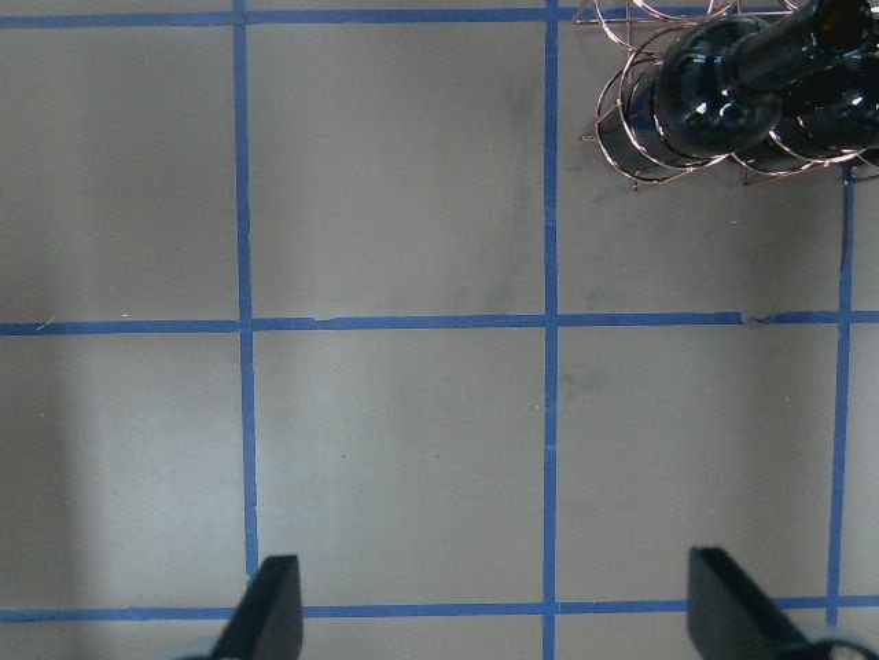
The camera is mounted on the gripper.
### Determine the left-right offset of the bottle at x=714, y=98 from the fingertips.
128 millimeters to the right

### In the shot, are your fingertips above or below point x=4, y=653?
above

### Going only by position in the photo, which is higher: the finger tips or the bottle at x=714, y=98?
the bottle at x=714, y=98

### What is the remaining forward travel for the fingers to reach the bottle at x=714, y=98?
~182 millimeters

